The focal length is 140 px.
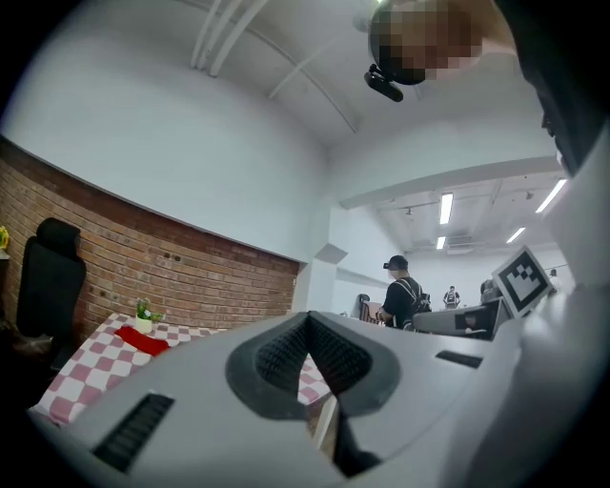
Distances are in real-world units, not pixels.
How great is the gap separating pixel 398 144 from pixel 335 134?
888 millimetres

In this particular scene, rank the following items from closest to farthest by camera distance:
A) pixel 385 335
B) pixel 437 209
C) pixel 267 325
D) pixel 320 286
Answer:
pixel 385 335, pixel 267 325, pixel 320 286, pixel 437 209

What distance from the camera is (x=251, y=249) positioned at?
3.799ft

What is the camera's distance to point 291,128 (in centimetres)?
141.9

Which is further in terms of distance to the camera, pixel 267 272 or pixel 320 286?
pixel 320 286

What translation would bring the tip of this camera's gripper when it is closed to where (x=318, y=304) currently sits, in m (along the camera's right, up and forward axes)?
(0.130, -0.568, 1.286)

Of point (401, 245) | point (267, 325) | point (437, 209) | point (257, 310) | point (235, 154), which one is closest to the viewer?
point (267, 325)

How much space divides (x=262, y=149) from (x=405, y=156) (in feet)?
4.403

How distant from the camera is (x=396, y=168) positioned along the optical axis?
1136mm

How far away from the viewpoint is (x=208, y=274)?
2.949 feet

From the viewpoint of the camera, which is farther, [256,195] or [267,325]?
[256,195]

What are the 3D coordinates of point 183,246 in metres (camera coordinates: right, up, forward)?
(-0.812, -0.019, 0.796)

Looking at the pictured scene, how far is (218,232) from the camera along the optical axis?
2.819 ft

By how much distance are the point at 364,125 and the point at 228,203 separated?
2010 millimetres

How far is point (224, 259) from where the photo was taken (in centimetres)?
99.5

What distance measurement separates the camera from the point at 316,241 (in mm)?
1426

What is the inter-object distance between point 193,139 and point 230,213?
1.995ft

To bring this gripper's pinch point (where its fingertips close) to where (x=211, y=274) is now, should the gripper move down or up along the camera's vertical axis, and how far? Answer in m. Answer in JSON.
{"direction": "down", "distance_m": 0.172}

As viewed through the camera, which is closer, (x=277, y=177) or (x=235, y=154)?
(x=235, y=154)

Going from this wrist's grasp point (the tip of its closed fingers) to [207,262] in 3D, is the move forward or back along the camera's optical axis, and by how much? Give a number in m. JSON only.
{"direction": "forward", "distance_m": 0.792}

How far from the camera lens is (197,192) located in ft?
2.521

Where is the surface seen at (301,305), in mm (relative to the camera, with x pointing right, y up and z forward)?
(-35, -598, 1324)

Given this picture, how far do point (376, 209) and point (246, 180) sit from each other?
2978 mm

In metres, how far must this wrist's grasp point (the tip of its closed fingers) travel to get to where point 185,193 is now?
1.023

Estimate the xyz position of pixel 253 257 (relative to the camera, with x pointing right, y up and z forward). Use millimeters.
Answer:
(-436, -120, 1163)

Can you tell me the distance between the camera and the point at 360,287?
101.17 inches

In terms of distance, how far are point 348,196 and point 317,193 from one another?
14.69 inches
